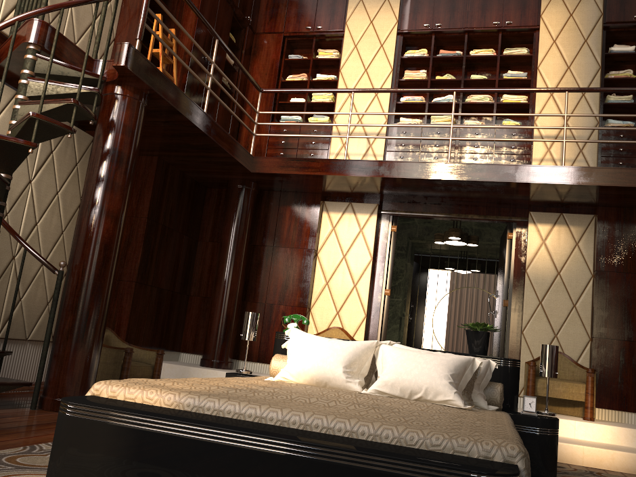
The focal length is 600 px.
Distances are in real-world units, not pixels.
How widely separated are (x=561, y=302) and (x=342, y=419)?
4329 mm

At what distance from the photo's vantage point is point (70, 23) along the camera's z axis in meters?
4.85

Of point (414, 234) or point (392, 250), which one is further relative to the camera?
point (414, 234)

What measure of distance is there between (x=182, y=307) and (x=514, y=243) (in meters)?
3.50

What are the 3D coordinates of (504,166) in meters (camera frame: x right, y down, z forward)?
(1.64, -0.63, 5.26)

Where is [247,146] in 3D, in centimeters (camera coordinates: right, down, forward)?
(-81, -106, 689)

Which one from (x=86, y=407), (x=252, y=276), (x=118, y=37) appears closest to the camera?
(x=86, y=407)

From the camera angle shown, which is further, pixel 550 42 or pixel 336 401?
pixel 550 42

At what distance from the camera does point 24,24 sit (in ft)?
12.5

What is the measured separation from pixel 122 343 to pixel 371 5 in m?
4.54

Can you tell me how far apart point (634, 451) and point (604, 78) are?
3.67 meters

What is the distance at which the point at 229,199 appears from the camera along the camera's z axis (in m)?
6.24

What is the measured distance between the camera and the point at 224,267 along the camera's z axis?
6.07 metres

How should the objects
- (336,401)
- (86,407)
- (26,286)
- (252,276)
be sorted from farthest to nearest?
(252,276) > (26,286) > (336,401) > (86,407)

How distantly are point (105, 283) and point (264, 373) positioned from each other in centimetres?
246

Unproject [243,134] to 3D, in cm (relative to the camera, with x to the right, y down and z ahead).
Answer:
(-86, -120, 693)

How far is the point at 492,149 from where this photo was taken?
613cm

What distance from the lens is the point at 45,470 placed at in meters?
2.27

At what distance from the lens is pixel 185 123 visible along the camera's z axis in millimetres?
4774

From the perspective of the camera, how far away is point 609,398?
5235 millimetres

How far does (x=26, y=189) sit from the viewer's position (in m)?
4.53

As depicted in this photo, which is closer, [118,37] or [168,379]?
[168,379]

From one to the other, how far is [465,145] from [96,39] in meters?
3.69
